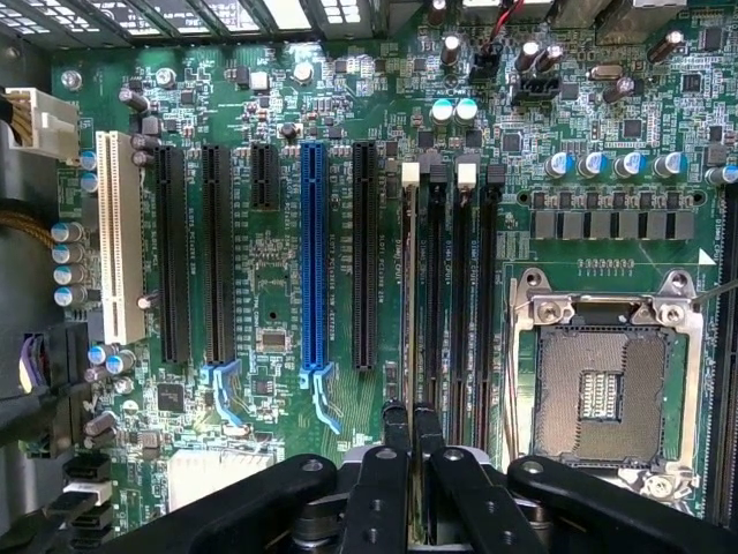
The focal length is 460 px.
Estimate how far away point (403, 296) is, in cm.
18.6
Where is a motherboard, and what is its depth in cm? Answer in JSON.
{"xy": [462, 212], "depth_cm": 17.8}
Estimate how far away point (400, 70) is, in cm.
18.0
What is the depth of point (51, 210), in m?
0.194
